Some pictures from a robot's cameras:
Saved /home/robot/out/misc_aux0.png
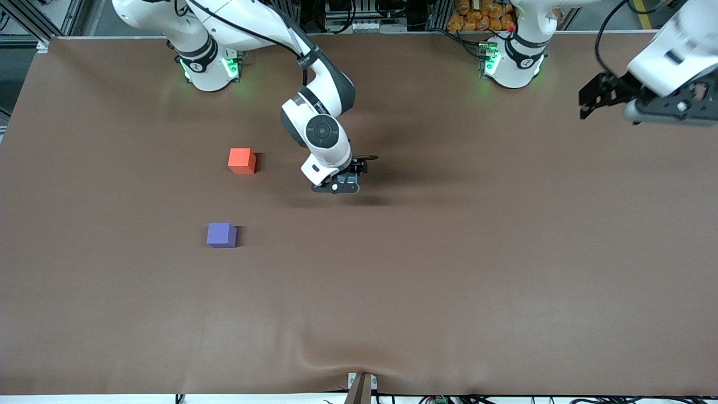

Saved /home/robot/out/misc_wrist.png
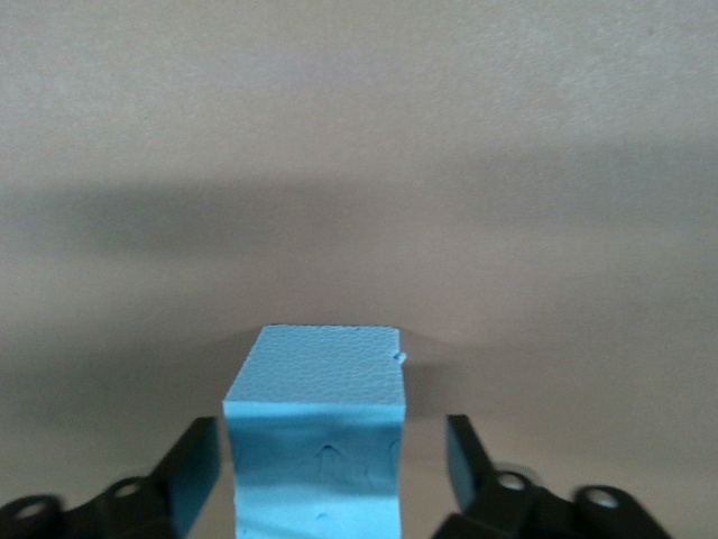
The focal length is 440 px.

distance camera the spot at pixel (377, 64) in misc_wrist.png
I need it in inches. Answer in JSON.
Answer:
{"result_in": 6.3}
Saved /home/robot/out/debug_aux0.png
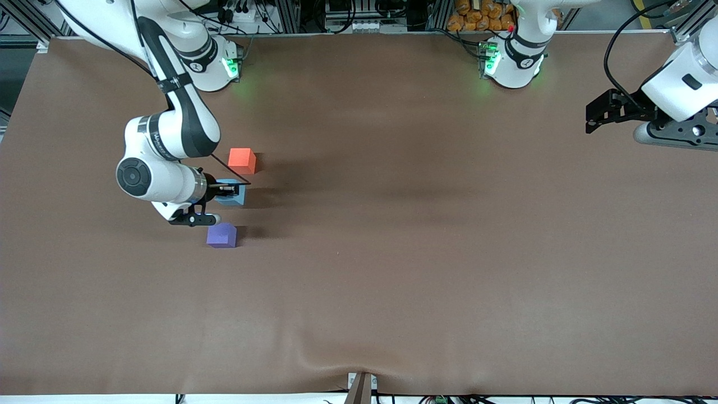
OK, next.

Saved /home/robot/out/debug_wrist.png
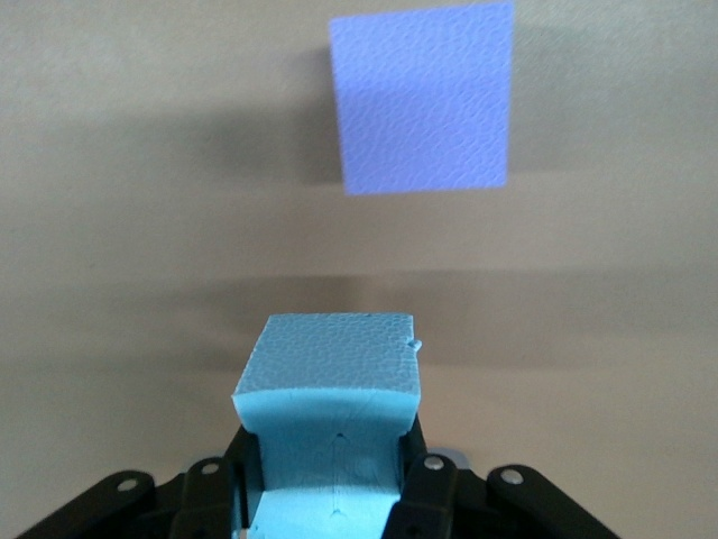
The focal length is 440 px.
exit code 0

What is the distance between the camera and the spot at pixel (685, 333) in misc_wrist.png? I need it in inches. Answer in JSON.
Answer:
{"result_in": 7.3}
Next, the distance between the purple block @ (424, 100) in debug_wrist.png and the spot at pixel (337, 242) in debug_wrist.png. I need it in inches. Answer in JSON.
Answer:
{"result_in": 4.2}
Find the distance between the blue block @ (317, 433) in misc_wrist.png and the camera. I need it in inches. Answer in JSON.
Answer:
{"result_in": 5.3}
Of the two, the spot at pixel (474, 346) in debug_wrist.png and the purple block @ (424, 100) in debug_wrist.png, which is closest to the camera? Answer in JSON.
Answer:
{"result": "purple block @ (424, 100) in debug_wrist.png"}
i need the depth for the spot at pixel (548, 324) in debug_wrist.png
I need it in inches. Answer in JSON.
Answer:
{"result_in": 9.9}
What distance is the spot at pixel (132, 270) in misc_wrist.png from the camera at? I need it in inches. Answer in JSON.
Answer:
{"result_in": 7.5}
